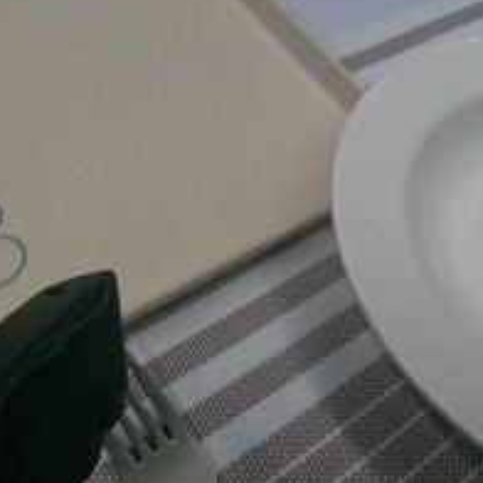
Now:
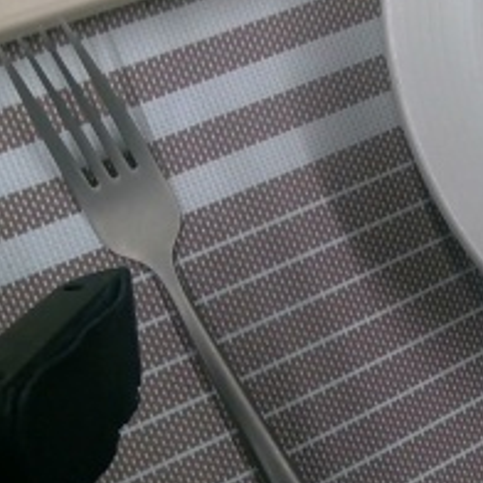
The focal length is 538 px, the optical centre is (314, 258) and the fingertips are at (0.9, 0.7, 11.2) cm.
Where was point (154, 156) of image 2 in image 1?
[186, 425]
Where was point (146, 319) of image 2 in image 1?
out of view
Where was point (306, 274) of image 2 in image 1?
out of view
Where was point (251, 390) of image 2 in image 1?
out of view
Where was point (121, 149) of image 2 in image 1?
[160, 424]
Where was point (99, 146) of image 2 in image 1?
[141, 426]
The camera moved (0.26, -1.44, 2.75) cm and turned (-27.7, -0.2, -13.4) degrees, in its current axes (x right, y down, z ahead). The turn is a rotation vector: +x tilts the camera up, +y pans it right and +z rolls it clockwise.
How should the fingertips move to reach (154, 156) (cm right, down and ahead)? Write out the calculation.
Match in image 1: (186, 425)
Lens distortion: small
Corrected for the turn = (186, 425) rotated by (27.7, 0.2, 13.4) degrees = (186, 127)
Parallax in x = 186 - 154 = 32 px
Pixels from centre = 186 - 314 = -128 px
Depth = (focal length · move right - pixels from centre · move ahead) / parallax = (538 · 0.26 - (-128) · 2.75) / 32 = (139.88 - (-352)) / 32 = 491.88 / 32 = 15.4 cm
Right of the camera = (x - centre x) · depth / focal length = (154 - 314) · 15.4 / 538 = -4.6 cm
Down from the camera = (y - centre y) · depth / focal length = (156 - 258) · 15.4 / 538 = -2.9 cm
Offset = (right, down, depth) - fingertips = (-4.6, -2.9, 15.4) - (0.9, 0.7, 11.2) = (-5.5, -3.6, 4.2) cm
If I closed now, would that point be between the fingertips? no
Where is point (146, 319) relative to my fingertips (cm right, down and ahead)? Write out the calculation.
Match in image 1: out of view, so can't triangulate
Depth ≈ 15.2 cm
Right of the camera = (x - centre x) · depth / focal length = (146 - 314) · 15.2 / 538 = -4.7 cm
Down from the camera = (y - centre y) · depth / focal length = (319 - 258) · 15.2 / 538 = 1.7 cm
Offset = (right, down, depth) - fingertips = (-4.7, 1.7, 15.2) - (0.9, 0.7, 11.2) = (-5.6, 1.0, 4.0) cm
If I closed now, would that point be between the fingertips? no
